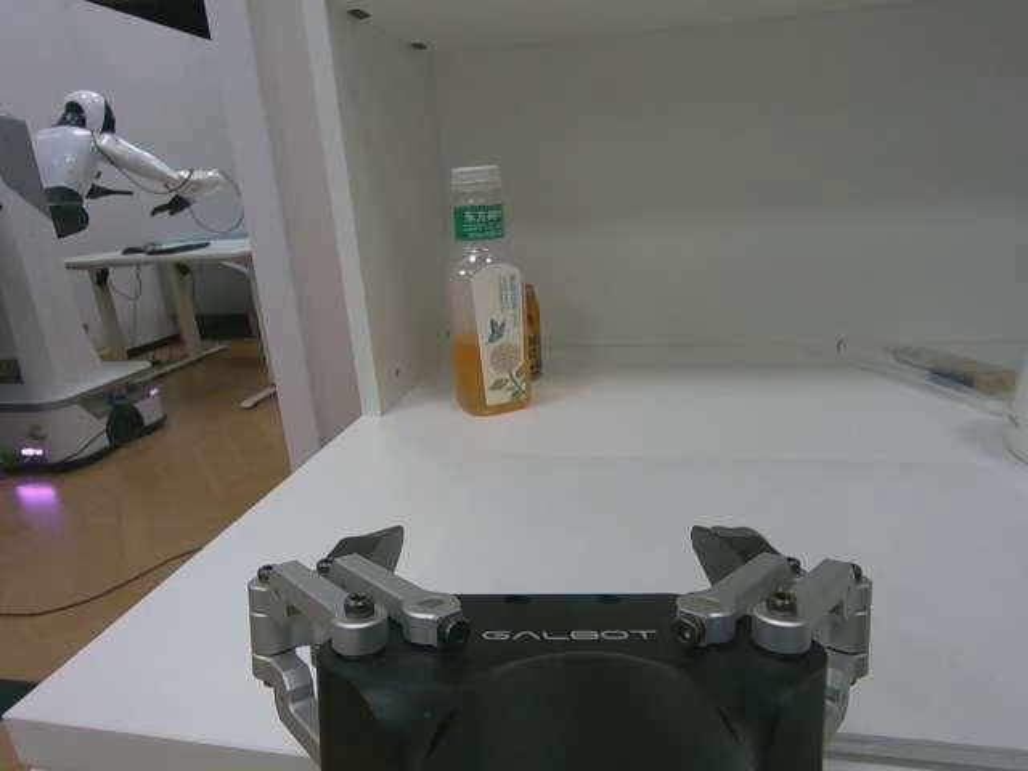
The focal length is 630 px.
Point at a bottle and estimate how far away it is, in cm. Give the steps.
Location: (487, 289)
Opposite edges: (476, 168), (495, 413)
Size in the image = √((495 − 476)² + (413 − 168)²) = 246 px
Actual size ≈ 20.0 cm
Distance = focal length × actual size / size in the image = 630 × 20.0 / 246 = 51.2 cm
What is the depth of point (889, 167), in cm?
62.7
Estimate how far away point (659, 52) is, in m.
0.634
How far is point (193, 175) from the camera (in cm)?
271.8
